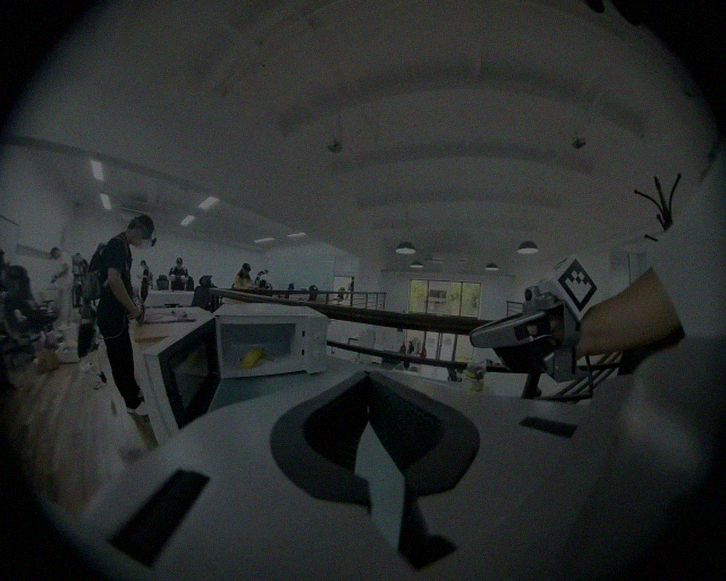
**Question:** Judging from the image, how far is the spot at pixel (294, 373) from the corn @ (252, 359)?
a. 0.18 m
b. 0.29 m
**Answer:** a.

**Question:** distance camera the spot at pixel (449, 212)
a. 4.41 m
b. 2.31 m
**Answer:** a.

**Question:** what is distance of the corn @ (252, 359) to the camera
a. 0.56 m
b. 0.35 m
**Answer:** a.

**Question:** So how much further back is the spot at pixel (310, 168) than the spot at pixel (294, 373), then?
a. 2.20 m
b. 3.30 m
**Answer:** a.

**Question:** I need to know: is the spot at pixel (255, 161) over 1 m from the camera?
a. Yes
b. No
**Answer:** a.

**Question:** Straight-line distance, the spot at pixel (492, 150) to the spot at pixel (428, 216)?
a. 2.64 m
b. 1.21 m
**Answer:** a.

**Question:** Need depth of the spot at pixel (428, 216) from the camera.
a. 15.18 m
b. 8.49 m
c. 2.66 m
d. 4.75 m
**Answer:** d.

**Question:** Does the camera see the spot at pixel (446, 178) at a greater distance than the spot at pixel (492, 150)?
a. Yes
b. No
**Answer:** a.

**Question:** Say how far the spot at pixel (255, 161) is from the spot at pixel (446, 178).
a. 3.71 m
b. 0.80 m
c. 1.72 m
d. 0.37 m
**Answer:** a.

